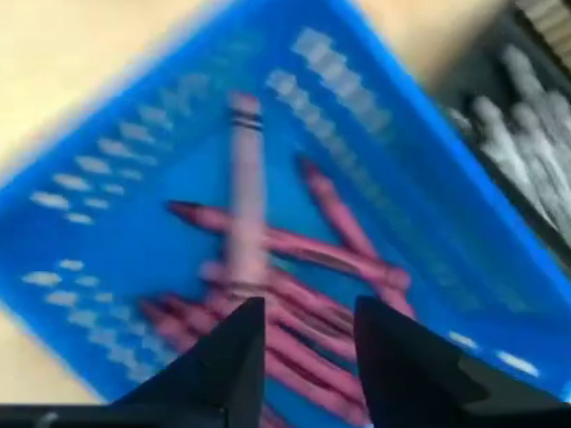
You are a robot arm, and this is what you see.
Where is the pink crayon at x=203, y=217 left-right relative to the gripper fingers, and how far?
Left 0.035 m
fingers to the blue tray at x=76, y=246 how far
0.087 m
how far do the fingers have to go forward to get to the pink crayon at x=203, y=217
0.055 m
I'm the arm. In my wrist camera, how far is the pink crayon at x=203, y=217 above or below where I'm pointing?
Up 0.006 m
